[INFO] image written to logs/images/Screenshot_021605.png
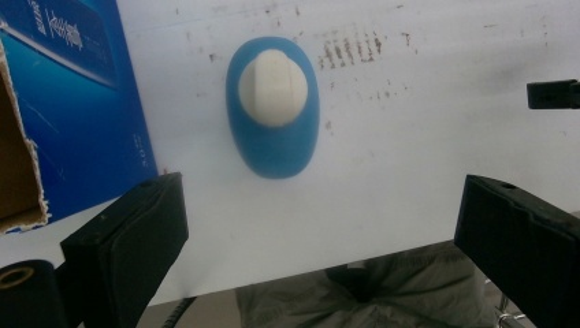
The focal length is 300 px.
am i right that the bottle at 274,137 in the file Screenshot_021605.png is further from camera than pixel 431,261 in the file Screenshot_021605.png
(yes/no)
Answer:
no
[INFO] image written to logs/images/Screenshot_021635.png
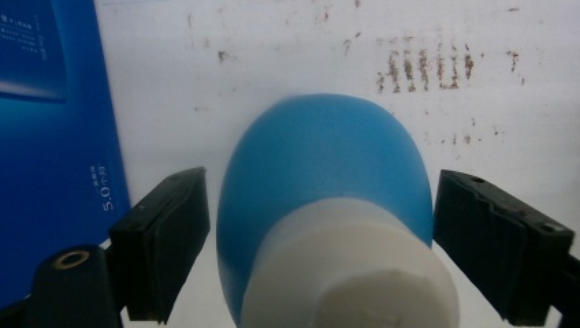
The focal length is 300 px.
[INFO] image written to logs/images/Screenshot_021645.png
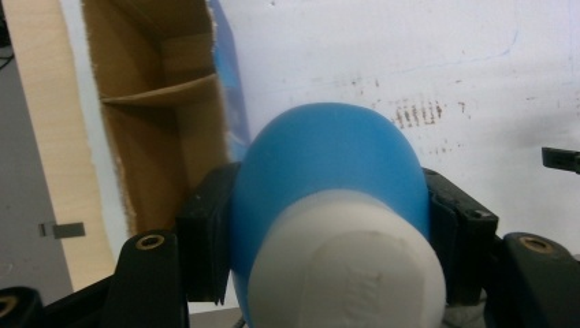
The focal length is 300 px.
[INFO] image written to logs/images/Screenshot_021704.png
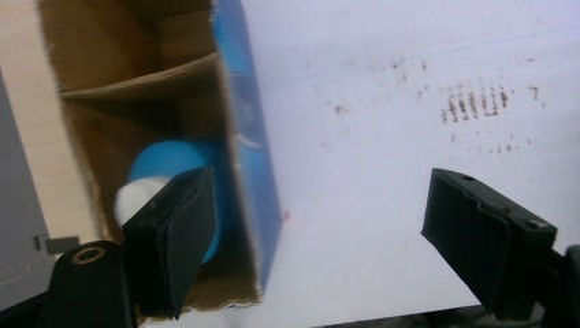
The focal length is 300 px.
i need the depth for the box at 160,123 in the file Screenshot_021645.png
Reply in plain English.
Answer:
Estimated at 13.6in.
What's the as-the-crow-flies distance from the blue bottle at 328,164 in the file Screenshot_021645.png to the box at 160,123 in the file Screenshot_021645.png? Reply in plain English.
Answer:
It comes to 12.6in.
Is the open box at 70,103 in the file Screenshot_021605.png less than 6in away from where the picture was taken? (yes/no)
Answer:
no
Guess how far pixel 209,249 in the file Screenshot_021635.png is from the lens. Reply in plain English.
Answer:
9.5in.
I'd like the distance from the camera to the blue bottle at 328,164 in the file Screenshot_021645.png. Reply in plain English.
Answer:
It's 3.0in away.
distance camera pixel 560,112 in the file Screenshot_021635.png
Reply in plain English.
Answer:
Pixel 560,112 in the file Screenshot_021635.png sits about 8.9in away.
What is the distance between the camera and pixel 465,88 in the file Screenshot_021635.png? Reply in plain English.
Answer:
8.7in, roughly.
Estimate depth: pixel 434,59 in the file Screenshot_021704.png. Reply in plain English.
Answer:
Roughly 12.6in from the viewpoint.
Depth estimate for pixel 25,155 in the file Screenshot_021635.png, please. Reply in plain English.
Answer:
Around 5.6in.
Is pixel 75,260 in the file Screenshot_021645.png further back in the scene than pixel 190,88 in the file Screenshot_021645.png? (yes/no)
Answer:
yes
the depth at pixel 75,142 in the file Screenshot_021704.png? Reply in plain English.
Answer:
Approximately 6.9in.
